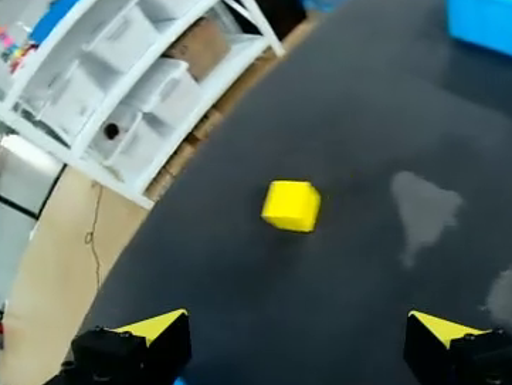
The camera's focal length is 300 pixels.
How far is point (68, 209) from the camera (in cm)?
192.8
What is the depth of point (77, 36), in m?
1.079
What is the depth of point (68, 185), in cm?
209.4
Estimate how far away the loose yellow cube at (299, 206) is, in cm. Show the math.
Physical size ≈ 4.5 cm
Opposite edges: (265, 199), (319, 210)
Apparent size = √((319 - 265)² + (210 - 199)²) = 55 px
Distance = focal length · physical size / apparent size = 300 · 4.5 / 55 = 24.5 cm
